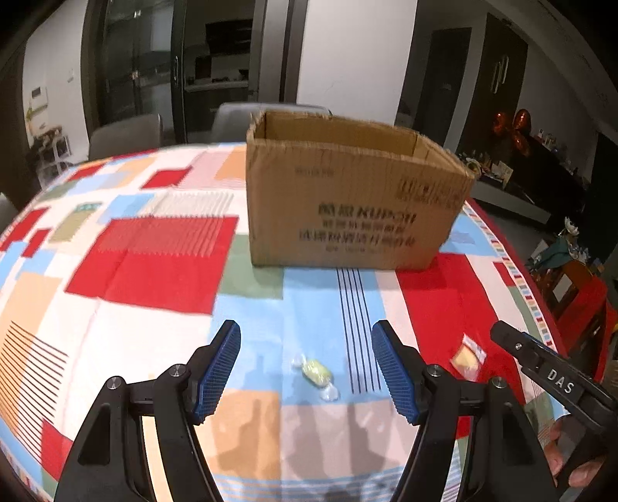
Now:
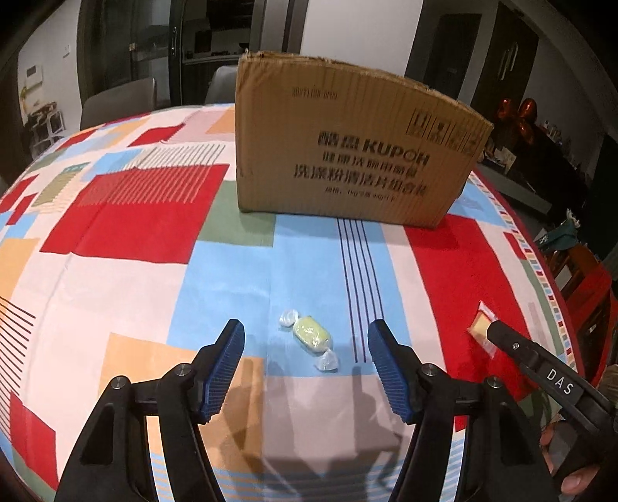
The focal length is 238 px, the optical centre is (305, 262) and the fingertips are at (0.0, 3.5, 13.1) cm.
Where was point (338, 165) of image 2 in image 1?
[336, 229]
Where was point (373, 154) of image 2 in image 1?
[366, 218]
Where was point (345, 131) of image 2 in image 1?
[341, 202]
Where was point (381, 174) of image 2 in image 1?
[374, 233]
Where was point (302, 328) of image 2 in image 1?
[309, 368]
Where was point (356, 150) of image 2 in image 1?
[351, 216]
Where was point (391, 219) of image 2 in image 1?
[385, 266]
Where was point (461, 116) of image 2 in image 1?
[444, 176]
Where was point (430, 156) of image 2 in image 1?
[417, 215]
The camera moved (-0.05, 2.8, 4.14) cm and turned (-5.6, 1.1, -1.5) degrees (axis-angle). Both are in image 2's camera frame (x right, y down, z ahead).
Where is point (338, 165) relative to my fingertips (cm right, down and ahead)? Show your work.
In image 1: (336, 229)
Lens distortion: too large to triangulate
Depth ~ 19.1 cm
Right of the camera ~ 2.8 cm
Down from the camera ~ -8.4 cm
From the fingertips = (right, down, depth) - fingertips = (2.8, -8.4, 19.1) - (0.0, 3.5, 13.1) = (2.8, -11.9, 6.0) cm
Between the fingers? no
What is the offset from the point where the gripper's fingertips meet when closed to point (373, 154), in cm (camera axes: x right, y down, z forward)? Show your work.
In image 1: (366, 218)
Lens distortion: too large to triangulate
Depth ~ 18.2 cm
Right of the camera ~ 5.8 cm
Down from the camera ~ -9.2 cm
From the fingertips = (right, down, depth) - fingertips = (5.8, -9.2, 18.2) - (0.0, 3.5, 13.1) = (5.8, -12.7, 5.1) cm
Between the fingers? no
